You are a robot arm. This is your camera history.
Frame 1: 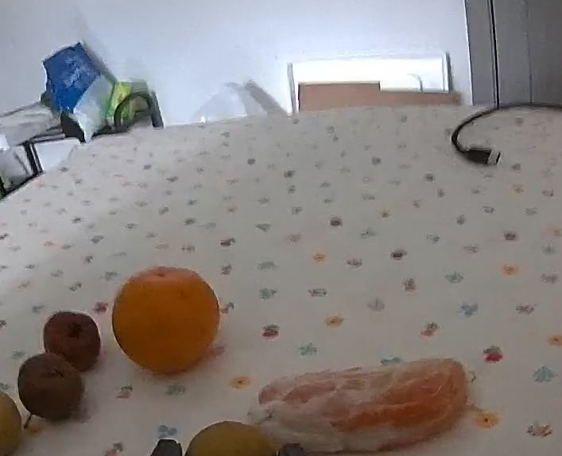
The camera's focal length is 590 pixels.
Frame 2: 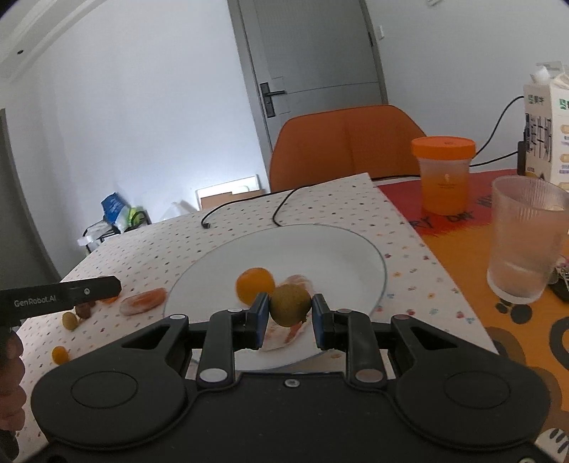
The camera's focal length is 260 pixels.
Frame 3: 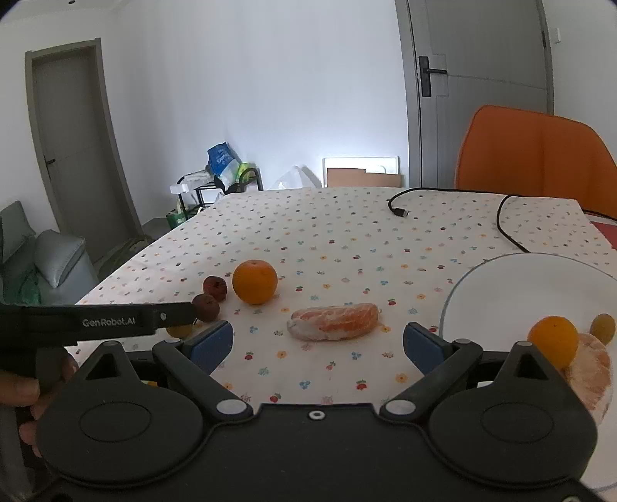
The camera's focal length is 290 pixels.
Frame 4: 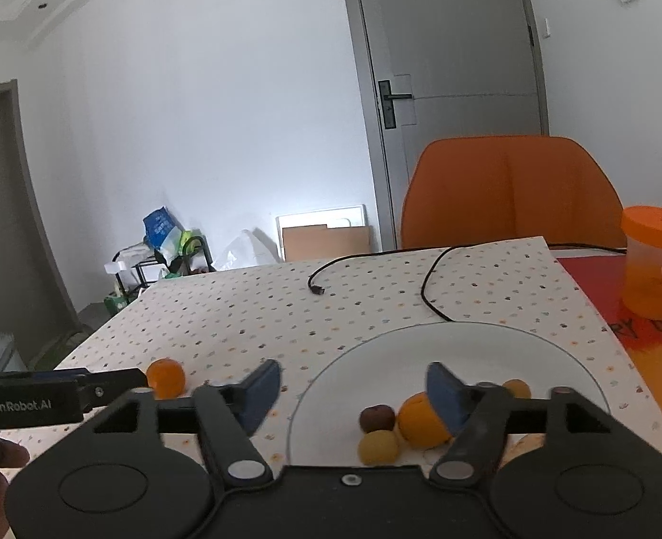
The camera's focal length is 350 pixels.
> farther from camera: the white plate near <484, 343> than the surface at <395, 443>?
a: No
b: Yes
b
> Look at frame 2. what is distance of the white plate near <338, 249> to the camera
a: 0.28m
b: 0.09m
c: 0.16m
a
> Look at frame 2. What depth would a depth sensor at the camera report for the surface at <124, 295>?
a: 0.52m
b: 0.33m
b
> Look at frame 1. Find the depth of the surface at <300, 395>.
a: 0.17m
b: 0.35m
a
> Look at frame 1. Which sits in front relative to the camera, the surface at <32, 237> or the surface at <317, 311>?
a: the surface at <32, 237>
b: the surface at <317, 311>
b
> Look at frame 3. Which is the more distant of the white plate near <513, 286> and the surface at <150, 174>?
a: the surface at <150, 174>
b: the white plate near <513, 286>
a
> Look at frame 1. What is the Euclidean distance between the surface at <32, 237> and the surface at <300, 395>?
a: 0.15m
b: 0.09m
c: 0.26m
c
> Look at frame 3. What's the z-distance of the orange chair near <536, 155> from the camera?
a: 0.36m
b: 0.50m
b
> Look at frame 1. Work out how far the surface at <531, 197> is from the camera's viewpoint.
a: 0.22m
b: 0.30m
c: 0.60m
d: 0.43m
b
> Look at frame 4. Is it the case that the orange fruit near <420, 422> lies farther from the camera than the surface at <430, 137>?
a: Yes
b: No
b
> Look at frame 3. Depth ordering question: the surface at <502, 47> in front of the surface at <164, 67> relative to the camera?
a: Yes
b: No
a
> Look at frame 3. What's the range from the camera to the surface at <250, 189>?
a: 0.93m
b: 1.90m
b
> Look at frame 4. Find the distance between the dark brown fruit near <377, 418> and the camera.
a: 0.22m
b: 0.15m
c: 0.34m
a
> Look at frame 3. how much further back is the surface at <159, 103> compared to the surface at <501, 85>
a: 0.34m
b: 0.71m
b
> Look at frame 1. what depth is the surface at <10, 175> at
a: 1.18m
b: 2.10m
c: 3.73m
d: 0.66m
b
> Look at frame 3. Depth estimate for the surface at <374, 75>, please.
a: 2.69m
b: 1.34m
b
